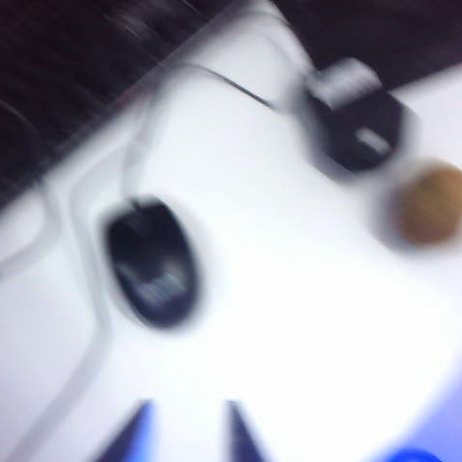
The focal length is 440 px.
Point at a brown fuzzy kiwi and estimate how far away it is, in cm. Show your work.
Pixel: (432, 206)
Endpoints: (430, 242), (435, 166)
Apparent size = sqrt((435 - 430)^2 + (242 - 166)^2) = 76 px
Real size: about 5.8 cm
Depth = focal length * real size / apparent size = 440 * 5.8 / 76 = 33.6 cm
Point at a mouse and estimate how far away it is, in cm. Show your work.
Pixel: (148, 247)
Endpoints: (115, 276), (190, 250)
Apparent size = sqrt((190 - 115)^2 + (276 - 250)^2) = 79 px
Real size: about 5.7 cm
Depth = focal length * real size / apparent size = 440 * 5.7 / 79 = 31.7 cm
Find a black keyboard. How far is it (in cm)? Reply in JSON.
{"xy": [58, 60], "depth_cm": 35.8}
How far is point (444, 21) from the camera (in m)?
0.45
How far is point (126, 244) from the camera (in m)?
0.32
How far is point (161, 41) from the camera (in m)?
0.38
